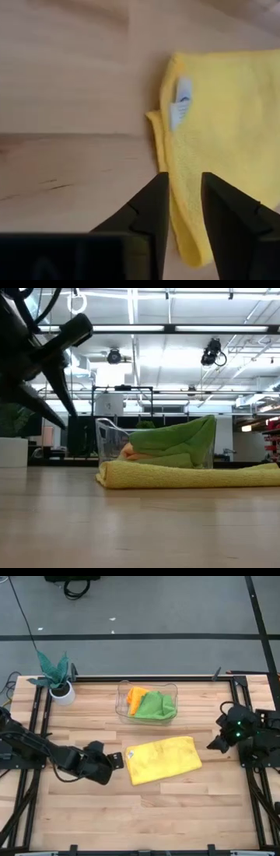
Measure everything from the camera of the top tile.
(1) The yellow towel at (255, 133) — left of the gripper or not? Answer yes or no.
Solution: No.
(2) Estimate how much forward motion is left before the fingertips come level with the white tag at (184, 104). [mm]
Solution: 96 mm from the fingertips.
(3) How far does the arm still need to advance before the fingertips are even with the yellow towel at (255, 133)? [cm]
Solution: The yellow towel at (255, 133): 15.4 cm.
